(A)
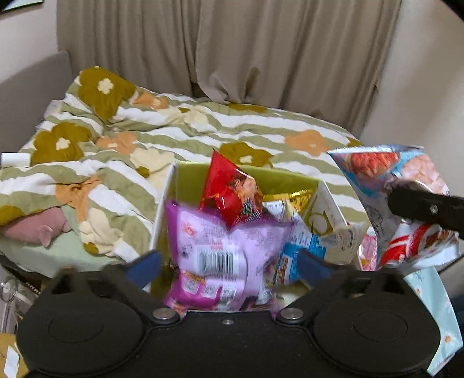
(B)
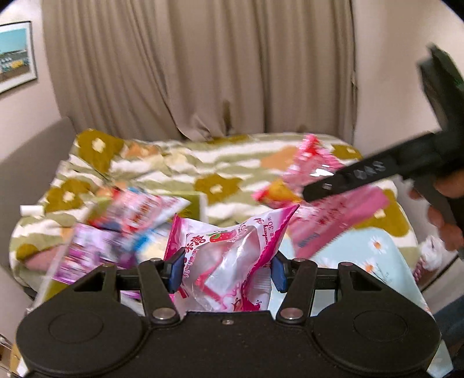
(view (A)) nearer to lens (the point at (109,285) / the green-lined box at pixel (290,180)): the point at (109,285)
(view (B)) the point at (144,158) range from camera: 1136 mm
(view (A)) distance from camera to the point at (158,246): 221 mm
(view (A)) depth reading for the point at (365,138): 1303 mm
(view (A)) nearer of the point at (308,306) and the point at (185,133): the point at (308,306)
